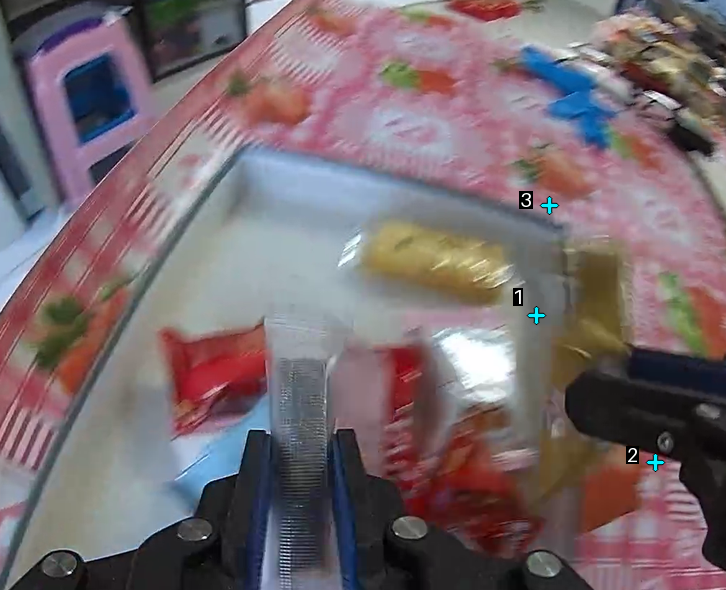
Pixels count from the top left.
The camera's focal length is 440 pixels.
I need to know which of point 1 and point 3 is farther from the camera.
point 3
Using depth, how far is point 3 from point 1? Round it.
about 5 in
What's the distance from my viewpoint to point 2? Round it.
about 8 in
